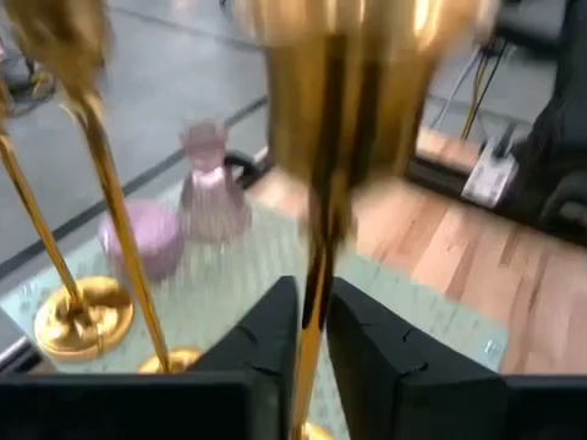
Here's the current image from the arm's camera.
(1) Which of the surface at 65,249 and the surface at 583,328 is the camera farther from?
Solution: That's the surface at 65,249.
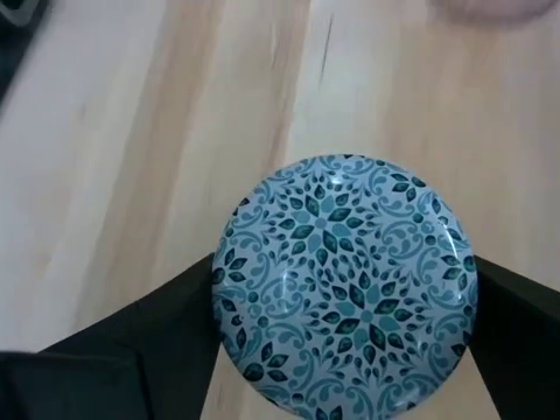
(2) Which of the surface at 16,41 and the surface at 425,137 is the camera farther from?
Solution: That's the surface at 16,41.
